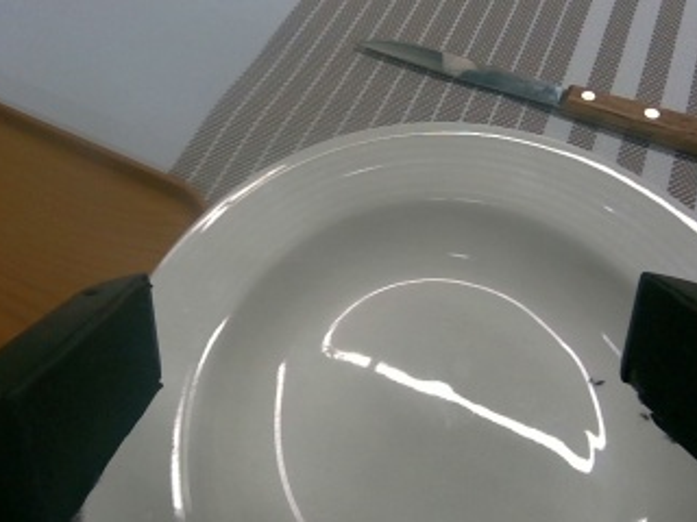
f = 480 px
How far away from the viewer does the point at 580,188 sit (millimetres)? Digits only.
165
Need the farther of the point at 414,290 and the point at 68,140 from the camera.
point at 68,140
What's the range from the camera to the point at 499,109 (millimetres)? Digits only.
226
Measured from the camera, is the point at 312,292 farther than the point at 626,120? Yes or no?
No
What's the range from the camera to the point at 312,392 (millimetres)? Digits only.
163
